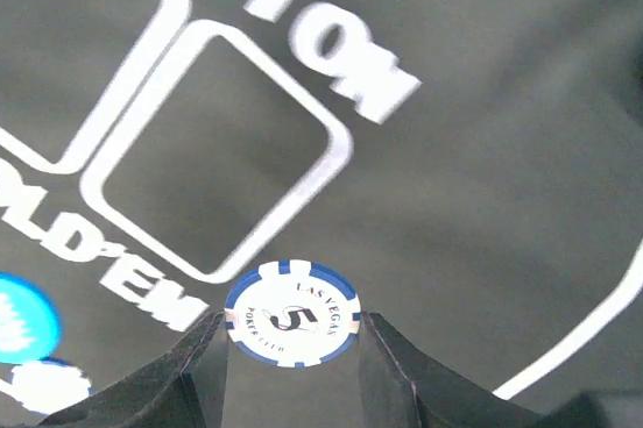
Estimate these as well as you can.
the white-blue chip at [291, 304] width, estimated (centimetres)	3.9
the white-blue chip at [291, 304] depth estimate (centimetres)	14.3
